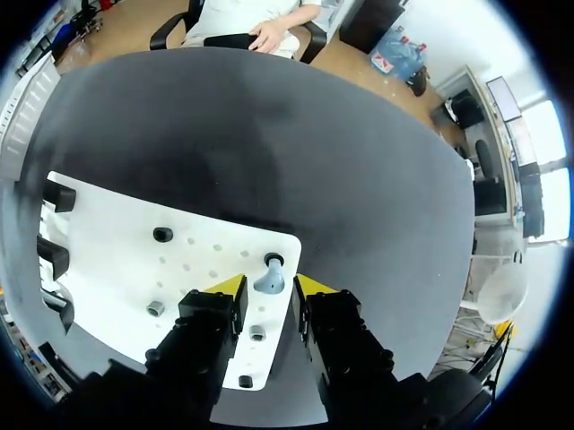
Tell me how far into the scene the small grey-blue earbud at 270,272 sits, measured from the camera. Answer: 10.4 centimetres.
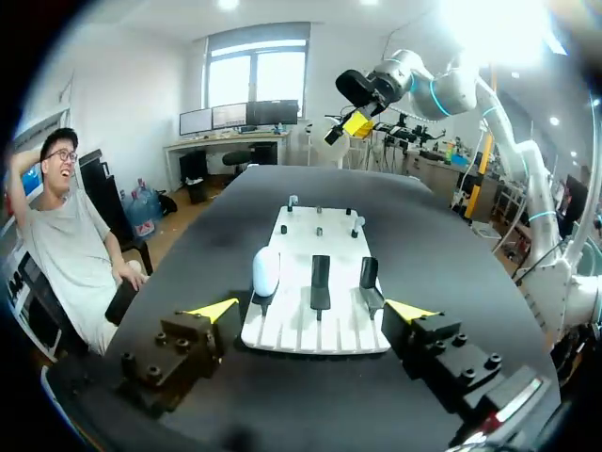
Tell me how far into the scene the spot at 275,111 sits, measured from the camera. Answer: 208.9 centimetres.
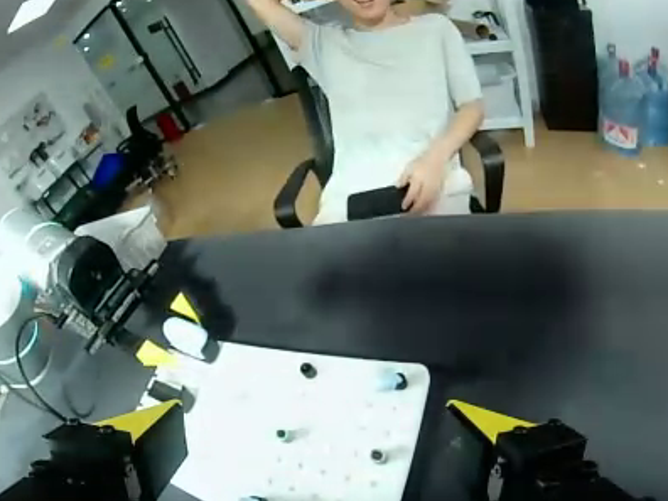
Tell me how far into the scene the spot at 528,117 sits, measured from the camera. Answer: 158.9 centimetres.
